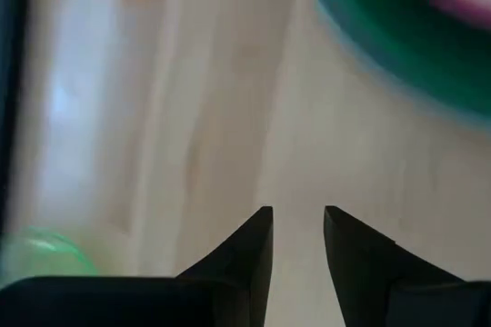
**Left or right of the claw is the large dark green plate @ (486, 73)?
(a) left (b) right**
(b)

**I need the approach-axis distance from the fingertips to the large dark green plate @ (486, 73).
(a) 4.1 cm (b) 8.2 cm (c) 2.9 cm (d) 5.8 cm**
(a)

